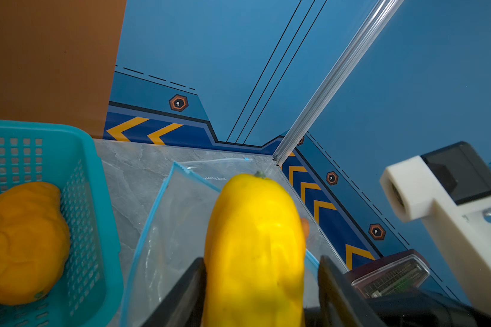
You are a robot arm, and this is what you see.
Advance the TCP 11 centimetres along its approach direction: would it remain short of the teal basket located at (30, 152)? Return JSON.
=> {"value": true}
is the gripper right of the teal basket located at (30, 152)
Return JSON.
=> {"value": true}
